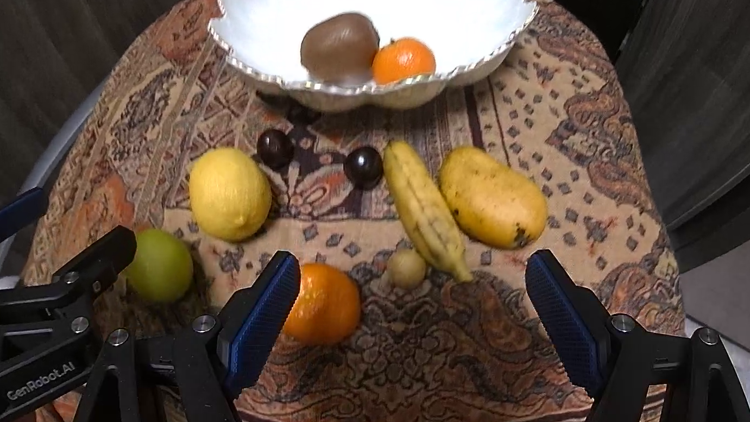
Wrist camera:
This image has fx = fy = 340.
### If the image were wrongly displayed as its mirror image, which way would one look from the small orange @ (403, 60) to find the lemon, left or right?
right

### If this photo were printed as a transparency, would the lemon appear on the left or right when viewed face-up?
left

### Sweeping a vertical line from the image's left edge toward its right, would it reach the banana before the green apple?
no

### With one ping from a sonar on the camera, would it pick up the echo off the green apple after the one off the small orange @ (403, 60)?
no

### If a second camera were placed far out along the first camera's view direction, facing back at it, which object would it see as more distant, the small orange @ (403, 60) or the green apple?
the green apple

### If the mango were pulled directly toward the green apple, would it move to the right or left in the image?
left

